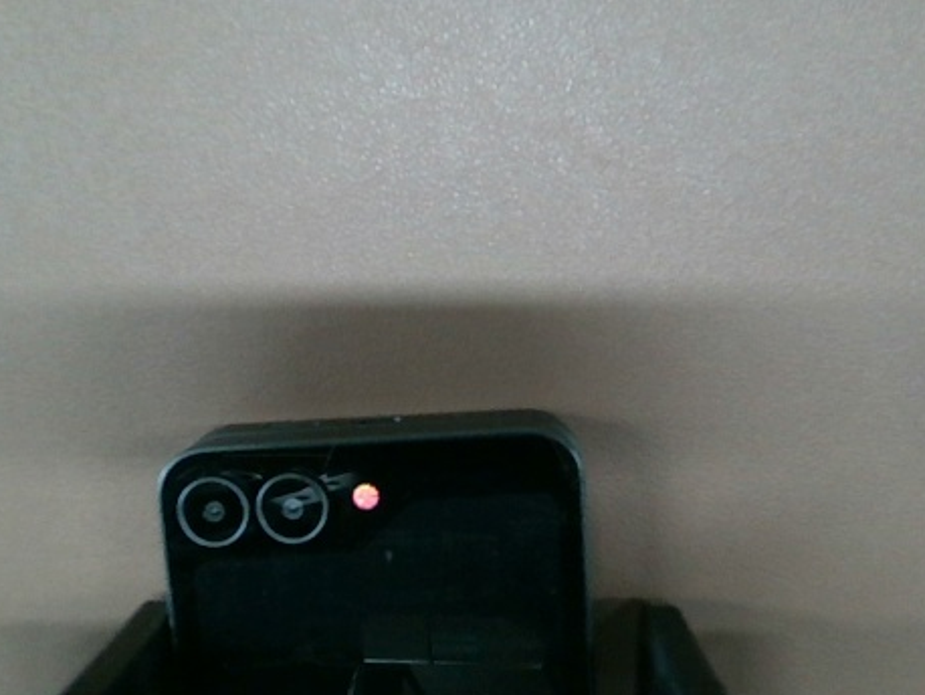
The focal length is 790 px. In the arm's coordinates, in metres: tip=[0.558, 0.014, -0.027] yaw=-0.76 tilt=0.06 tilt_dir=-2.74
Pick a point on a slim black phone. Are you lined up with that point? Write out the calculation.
Slim black phone: pixel (382, 621)
Spot straight below the gripper: (413, 624)
Error right in the picture ≈ -0.002 m
Error up in the picture ≈ 0.021 m
Picture right, in the arm's axes = (cos(yaw), sin(yaw)) = (cos(-0.76), sin(-0.76)) = (0.725, -0.689)
Picture up, in the arm's axes = (-sin(yaw), cos(yaw)) = (0.689, 0.725)
Move = error right × picture right + error up × picture up = -0.002 × (0.725, -0.689) + 0.021 × (0.689, 0.725) = (0.013, 0.017) m
Goal = tip + move = (0.558, 0.014) + (0.013, 0.017) = (0.571, 0.031) m
Length of the move = √(0.013² + 0.017²) = 0.021 m
Lined up (within 0.02 m)? 0.021 ≥ 0.02, so no
